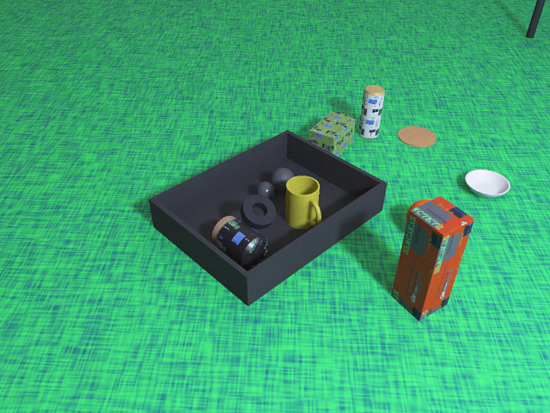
(1) distance from the ball at [265, 189] to the jar at [240, 241] in feet? Format: JSON
Solution: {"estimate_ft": 0.7}
(2) In this picture, how far from the camera is the ball at [265, 189] in feet? Format: JSON
Solution: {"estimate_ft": 3.8}
(3) Judging by depth only, is the jar at [240, 241] nearer to the viewer than the spot at pixel [229, 163]? Format: JSON
Solution: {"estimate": true}
(4) Okay, the spot at pixel [498, 119] versus the spot at pixel [314, 169]: which one's closer to the camera? Format: JSON
Solution: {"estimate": "spot at pixel [314, 169]"}
(5) Roughly how far is the spot at pixel [381, 99] from the spot at pixel [229, 163] in the actual scene in feet? Format: JSON
Solution: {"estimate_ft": 1.4}
